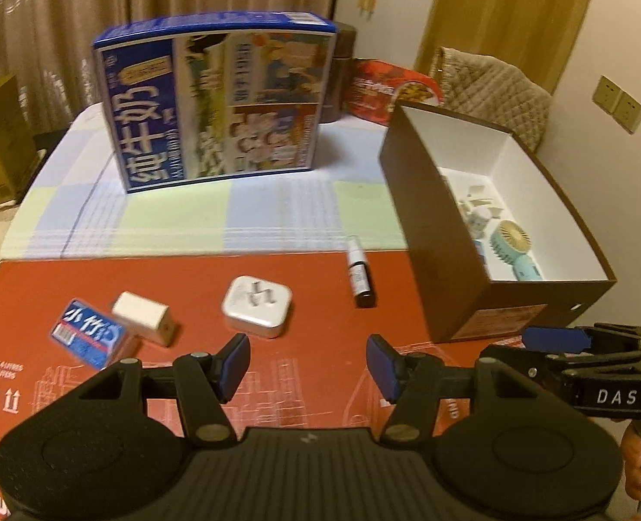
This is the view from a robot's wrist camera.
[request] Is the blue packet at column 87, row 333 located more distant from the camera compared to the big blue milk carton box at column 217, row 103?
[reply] nope
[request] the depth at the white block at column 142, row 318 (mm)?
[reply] roughly 253 mm
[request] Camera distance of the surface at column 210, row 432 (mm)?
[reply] roughly 60 mm
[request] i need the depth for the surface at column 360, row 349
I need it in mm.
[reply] roughly 315 mm
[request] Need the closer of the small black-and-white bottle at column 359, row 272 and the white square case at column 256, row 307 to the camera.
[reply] the white square case
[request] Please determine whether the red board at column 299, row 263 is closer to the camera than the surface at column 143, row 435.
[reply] nope
